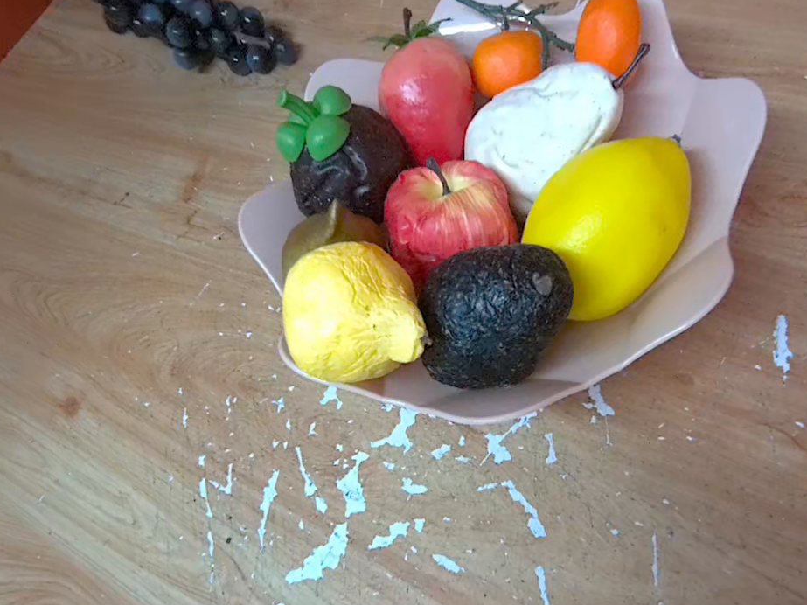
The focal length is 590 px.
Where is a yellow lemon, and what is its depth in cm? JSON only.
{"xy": [612, 219], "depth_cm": 24.8}
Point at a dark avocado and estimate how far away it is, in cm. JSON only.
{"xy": [495, 310], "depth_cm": 22.3}
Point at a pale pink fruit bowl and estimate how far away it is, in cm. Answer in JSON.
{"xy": [740, 111], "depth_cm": 26.5}
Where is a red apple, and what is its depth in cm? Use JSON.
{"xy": [448, 216], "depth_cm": 26.9}
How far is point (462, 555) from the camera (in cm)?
28.2
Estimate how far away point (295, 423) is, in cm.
33.3
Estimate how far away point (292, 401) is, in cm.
33.9
